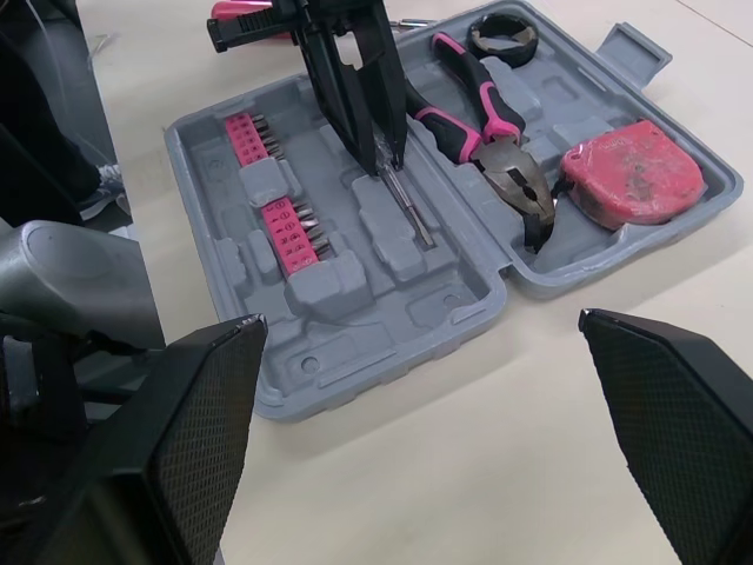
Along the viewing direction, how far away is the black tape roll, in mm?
309
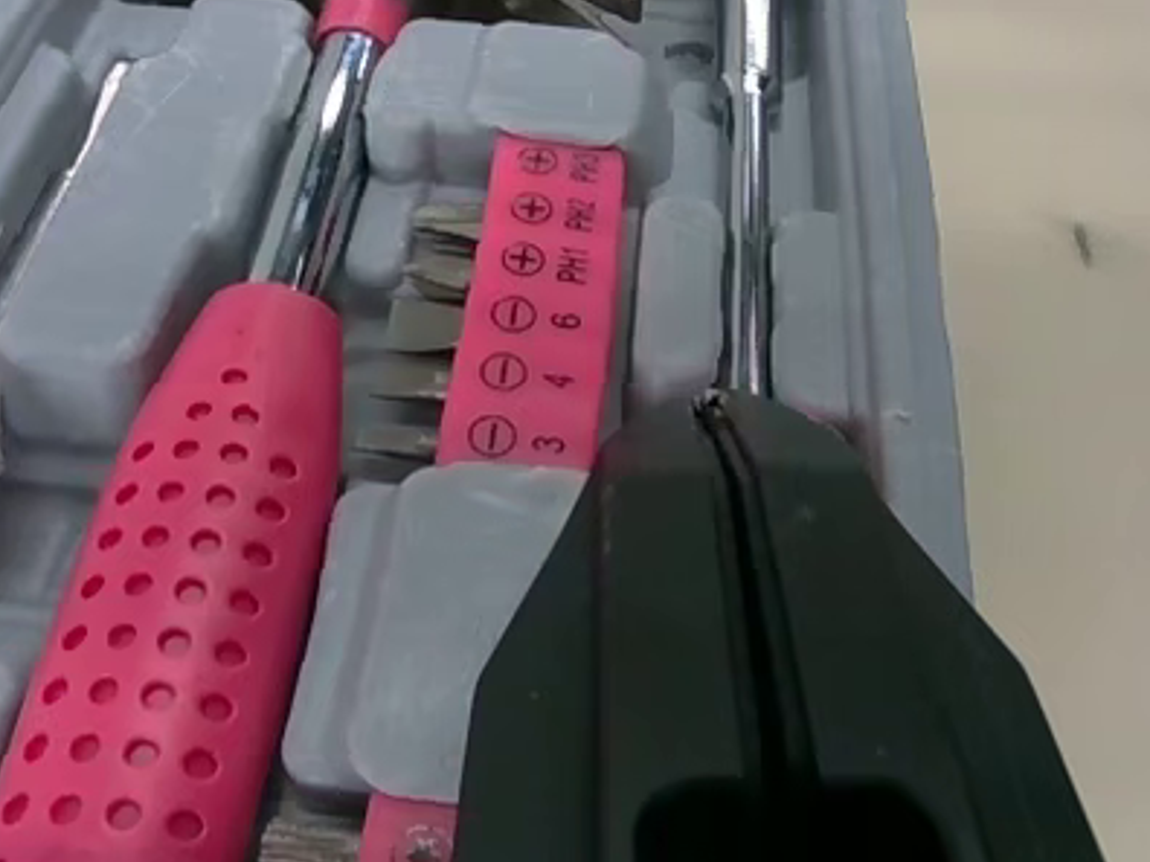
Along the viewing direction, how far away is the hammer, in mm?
101
